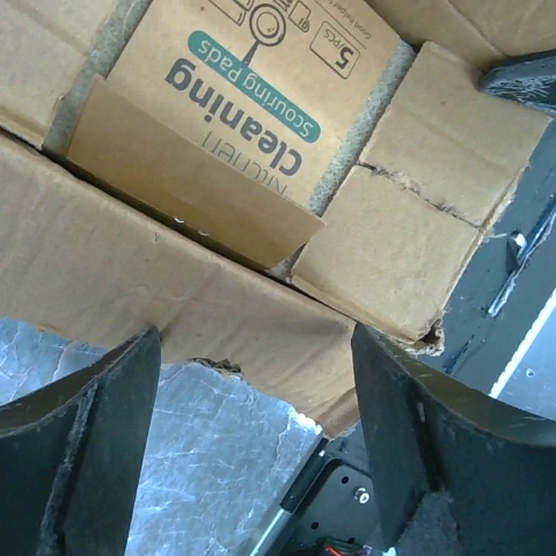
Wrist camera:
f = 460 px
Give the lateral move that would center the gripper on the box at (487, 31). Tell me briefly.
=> 76 millimeters right to line up with the box at (487, 31).
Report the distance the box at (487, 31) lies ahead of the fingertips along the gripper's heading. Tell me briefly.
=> 75 millimeters more.
